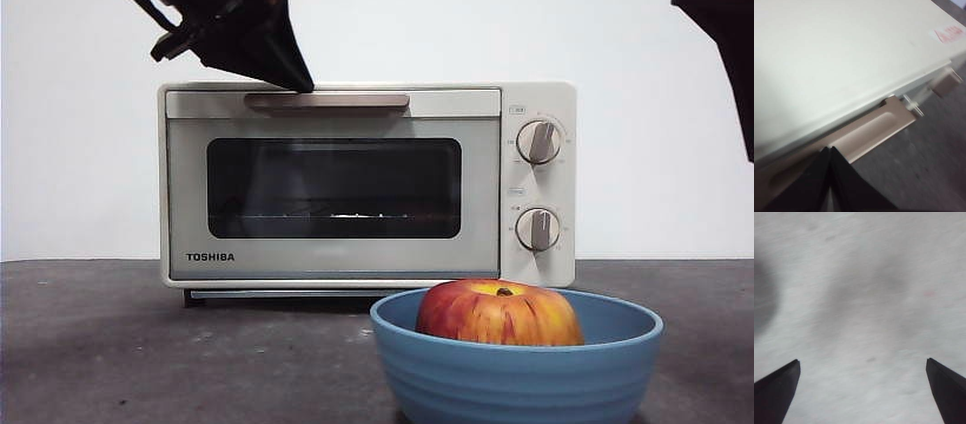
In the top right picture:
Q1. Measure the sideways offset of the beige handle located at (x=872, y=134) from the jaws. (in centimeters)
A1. Best guess: 2.8 centimeters to the right.

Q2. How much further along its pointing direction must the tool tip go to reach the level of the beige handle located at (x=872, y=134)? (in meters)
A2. Something like 0.020 meters.

